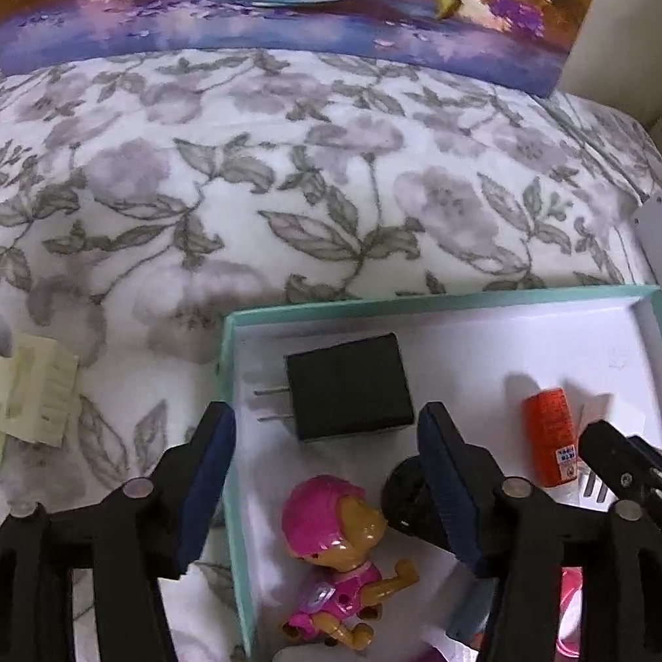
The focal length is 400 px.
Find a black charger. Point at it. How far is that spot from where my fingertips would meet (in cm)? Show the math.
Where the fingertips would meet: pixel (322, 413), depth ≈ 13.1 cm
Black charger: pixel (348, 385), depth ≈ 16.8 cm
Forward = object depth - fingertip depth = 16.8 - 13.1 = 3.7 cm
Right of the fingertips ≈ 1.1 cm
Down from the fingertips ≈ -0.2 cm
Total distance = sqrt(forward^2 + right^2 + down^2) = sqrt(3.7^2 + 1.1^2 + (-0.2)^2) = 3.9 cm
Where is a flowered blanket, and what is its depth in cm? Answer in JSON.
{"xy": [259, 171], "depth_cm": 24.2}
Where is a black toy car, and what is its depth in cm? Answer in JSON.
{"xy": [406, 497], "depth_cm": 15.4}
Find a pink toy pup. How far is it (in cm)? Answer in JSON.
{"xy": [335, 552], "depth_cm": 13.4}
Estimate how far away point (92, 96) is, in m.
0.266
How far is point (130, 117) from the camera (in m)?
0.256
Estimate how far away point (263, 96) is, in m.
0.274
